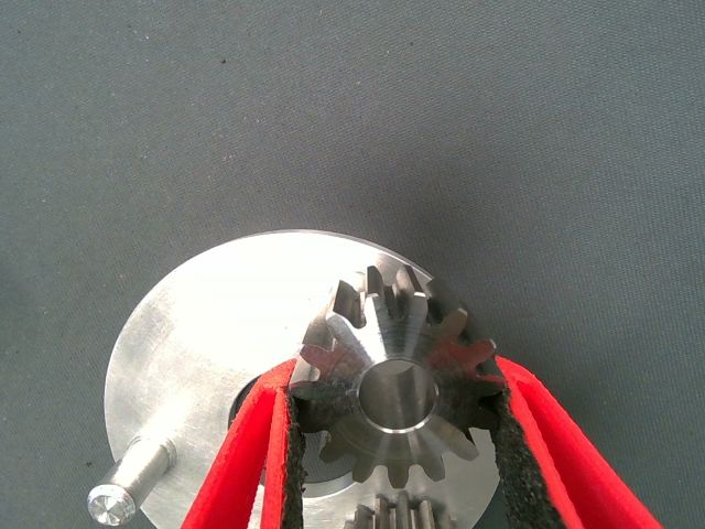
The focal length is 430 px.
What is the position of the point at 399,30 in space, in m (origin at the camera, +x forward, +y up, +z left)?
(0.118, 0.068, -0.012)

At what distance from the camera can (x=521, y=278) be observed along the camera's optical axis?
0.436 ft

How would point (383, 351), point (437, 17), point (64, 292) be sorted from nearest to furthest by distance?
point (383, 351) → point (437, 17) → point (64, 292)

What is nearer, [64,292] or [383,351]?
[383,351]

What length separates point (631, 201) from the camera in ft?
0.412

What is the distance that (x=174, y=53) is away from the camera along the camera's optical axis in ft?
0.399

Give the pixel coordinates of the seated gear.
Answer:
(398,516)

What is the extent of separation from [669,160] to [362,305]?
0.345 feet

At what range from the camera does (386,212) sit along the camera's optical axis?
130mm

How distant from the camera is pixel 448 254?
0.132 metres

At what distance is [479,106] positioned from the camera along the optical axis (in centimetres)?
12.1

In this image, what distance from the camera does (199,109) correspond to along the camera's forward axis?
125 millimetres

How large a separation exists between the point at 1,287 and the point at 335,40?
13.6 cm

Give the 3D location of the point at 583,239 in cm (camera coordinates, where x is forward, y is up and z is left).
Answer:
(12.9, 1.0, -7.0)

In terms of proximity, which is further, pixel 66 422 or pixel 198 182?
pixel 66 422

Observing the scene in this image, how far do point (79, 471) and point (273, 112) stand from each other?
0.149 metres

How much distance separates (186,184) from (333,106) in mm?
51

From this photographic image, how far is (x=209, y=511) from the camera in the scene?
0.202 ft
